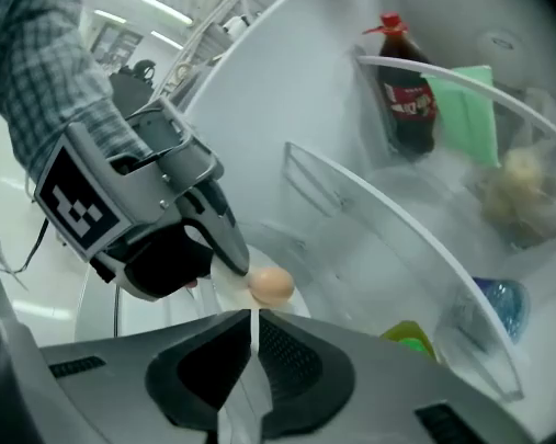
the point at column 172, row 181 z distance from camera: 0.094m
distance camera to the point at column 354, row 253: 0.411m
depth of the point at column 205, row 188: 0.136m
